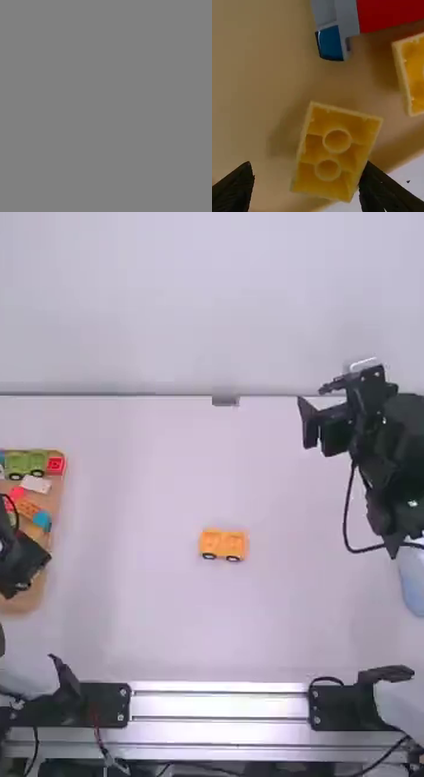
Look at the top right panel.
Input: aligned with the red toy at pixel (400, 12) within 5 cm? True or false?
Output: False
